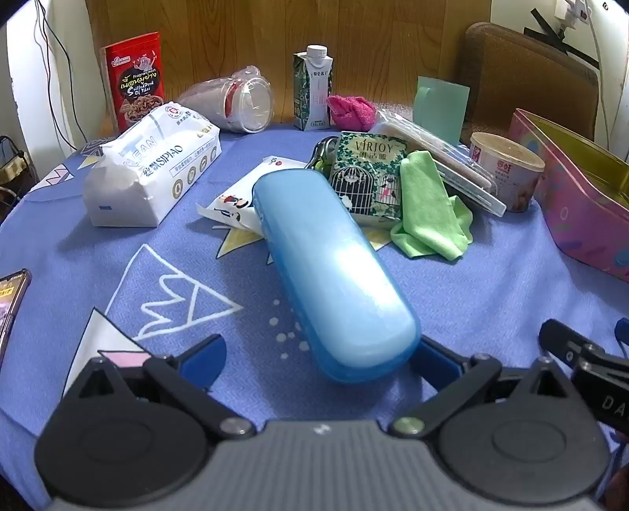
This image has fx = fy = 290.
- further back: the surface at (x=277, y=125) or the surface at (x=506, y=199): the surface at (x=277, y=125)
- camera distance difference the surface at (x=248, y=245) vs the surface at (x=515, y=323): 48 millimeters
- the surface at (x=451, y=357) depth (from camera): 98 millimeters
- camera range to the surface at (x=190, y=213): 225 millimeters
